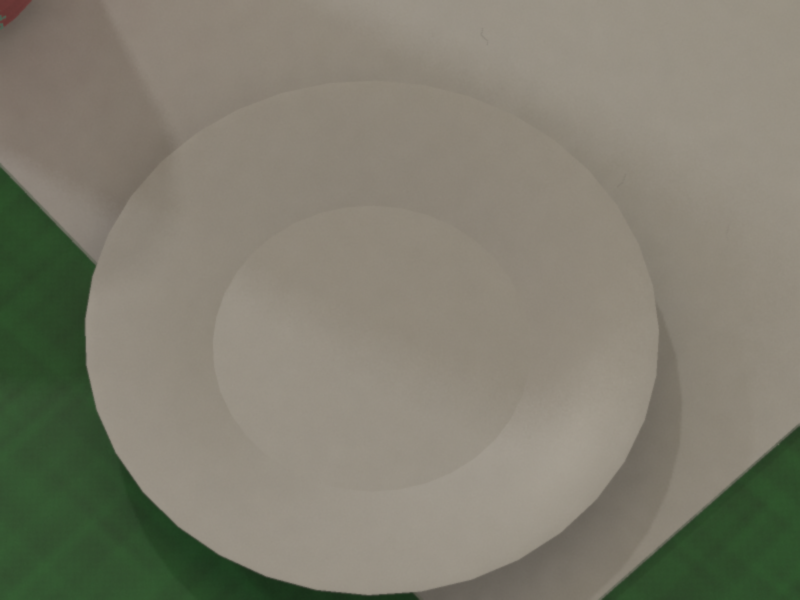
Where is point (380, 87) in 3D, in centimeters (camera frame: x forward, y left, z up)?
(81.5, 0.6, 6.2)

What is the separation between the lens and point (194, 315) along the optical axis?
2.591 ft

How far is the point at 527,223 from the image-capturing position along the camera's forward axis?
80.2 centimetres

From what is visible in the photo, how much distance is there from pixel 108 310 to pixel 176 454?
0.154ft

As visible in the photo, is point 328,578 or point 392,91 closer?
point 328,578

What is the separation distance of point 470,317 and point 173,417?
9.0 centimetres

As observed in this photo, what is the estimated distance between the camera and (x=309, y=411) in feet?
2.560

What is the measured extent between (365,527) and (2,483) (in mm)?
103

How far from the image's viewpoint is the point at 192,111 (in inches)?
32.60

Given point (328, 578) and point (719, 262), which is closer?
point (328, 578)

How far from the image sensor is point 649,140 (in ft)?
2.713

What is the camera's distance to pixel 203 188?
2.630 ft

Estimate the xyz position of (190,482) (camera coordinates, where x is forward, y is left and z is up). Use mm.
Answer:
(760, 57, -49)

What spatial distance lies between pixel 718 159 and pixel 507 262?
0.241 ft

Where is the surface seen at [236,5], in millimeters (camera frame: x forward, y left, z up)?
(845, 49, 89)

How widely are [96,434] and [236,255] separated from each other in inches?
2.57

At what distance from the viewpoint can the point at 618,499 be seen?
0.775 metres

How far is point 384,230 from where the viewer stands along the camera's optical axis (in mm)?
807

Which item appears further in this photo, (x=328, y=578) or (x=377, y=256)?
(x=377, y=256)

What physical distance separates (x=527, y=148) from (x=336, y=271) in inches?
2.58

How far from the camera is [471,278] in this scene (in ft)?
2.626
